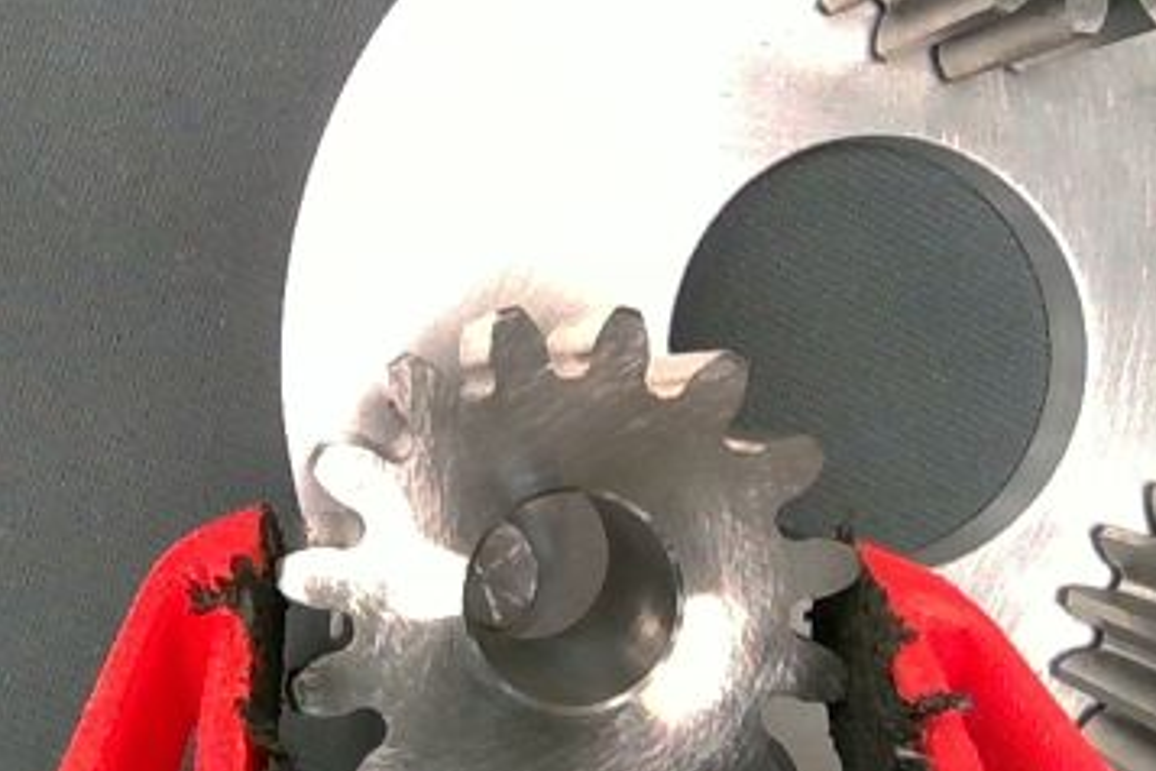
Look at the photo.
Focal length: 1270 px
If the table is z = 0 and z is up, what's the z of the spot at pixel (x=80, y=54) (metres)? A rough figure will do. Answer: 0.00 m.
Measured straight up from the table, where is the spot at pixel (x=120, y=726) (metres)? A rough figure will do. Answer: 0.07 m.
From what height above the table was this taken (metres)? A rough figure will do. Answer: 0.15 m.
